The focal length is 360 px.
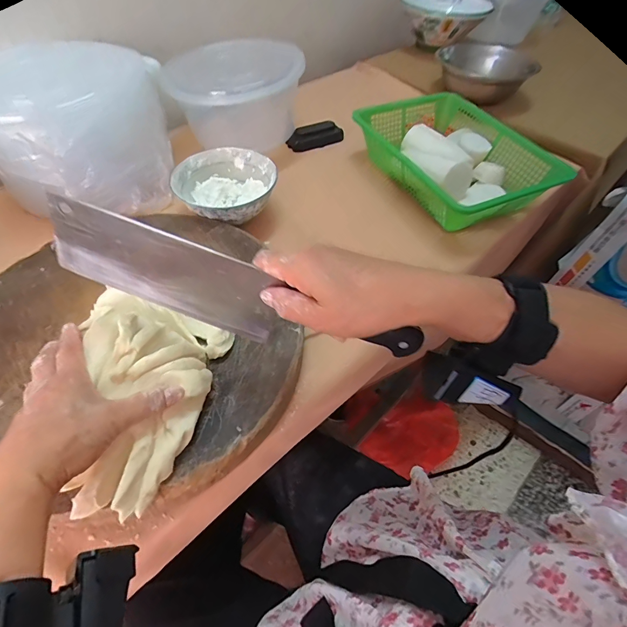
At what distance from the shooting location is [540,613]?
0.626ft

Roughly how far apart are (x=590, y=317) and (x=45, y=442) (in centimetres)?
37.0

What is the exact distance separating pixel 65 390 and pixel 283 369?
0.589 ft

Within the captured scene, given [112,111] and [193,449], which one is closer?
[193,449]

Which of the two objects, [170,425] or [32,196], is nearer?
[170,425]

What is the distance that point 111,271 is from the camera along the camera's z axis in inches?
11.59

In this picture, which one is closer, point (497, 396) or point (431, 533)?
point (497, 396)

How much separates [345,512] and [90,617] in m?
0.30

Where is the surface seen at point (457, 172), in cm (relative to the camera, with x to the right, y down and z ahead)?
(20.3, -19.9, 51.1)

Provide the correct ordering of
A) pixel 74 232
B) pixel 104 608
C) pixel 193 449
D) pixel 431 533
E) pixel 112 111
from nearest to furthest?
pixel 104 608, pixel 74 232, pixel 193 449, pixel 431 533, pixel 112 111

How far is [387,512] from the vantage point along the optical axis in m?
0.43

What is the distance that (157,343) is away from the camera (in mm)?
320

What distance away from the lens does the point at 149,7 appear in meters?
0.91

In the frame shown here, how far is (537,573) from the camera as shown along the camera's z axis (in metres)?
0.21

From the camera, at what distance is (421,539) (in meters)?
0.37

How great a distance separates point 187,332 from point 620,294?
2.382 feet

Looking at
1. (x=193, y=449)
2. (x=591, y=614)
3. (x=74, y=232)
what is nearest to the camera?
(x=591, y=614)

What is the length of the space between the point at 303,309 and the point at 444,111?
2.103 feet

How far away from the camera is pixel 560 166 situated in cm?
55.0

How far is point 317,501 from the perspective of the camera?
49.3 cm

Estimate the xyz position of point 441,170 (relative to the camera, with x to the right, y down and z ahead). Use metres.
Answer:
(0.179, -0.201, 0.508)

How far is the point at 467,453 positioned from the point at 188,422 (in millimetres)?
966

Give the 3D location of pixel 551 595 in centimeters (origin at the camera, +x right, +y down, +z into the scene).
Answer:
(12.8, 15.1, 19.4)
